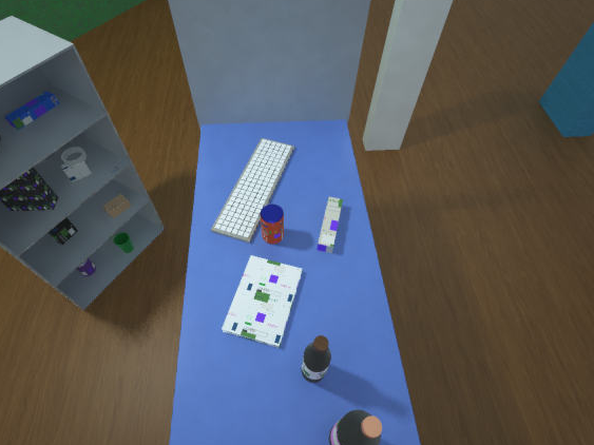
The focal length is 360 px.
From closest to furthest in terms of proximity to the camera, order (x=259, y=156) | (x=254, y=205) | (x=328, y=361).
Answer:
(x=328, y=361)
(x=254, y=205)
(x=259, y=156)

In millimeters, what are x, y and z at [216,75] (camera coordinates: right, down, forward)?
(-273, -500, 1235)

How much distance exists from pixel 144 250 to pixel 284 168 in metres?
1.09

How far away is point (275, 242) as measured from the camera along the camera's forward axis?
1089 millimetres

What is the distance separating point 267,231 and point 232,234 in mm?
125

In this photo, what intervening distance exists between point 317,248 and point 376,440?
0.56 meters

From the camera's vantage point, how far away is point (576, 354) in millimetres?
1700

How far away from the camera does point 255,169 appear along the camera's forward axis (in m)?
1.25

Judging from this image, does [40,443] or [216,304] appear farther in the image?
[40,443]

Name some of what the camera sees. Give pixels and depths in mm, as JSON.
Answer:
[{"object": "keyboard", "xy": [253, 191], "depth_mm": 1195}, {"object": "bottle", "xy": [356, 434], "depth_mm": 616}, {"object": "can", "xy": [272, 224], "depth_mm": 1008}, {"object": "book", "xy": [263, 302], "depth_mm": 975}]

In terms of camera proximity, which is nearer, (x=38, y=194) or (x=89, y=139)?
(x=38, y=194)

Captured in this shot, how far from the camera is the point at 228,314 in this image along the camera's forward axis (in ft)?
3.12

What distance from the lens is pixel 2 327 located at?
66.33 inches

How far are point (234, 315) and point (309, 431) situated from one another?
1.080 feet

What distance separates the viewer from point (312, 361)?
29.65 inches

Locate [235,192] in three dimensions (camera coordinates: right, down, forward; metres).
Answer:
(-0.203, -0.099, 1.194)

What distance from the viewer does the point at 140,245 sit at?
1955 mm

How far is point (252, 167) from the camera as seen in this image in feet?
4.13
